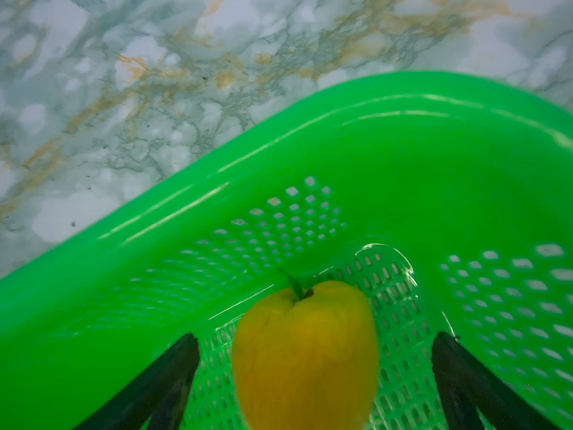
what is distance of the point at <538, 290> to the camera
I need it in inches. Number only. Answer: 3
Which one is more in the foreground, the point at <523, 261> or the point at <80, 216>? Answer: point at <523, 261>
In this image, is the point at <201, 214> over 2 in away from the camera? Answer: Yes.
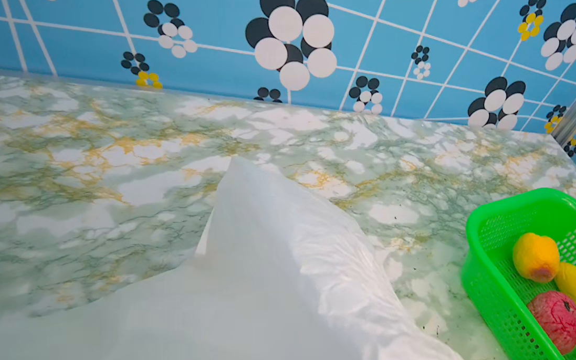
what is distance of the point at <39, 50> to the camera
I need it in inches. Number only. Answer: 25
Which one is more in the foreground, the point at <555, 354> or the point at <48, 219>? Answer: point at <555, 354>
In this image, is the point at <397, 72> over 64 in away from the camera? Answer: No.
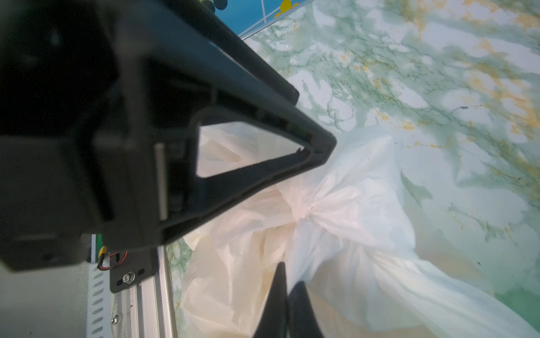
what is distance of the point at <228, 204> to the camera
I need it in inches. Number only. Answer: 3
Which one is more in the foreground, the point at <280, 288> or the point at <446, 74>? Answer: point at <280, 288>
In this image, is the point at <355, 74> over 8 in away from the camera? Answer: Yes.
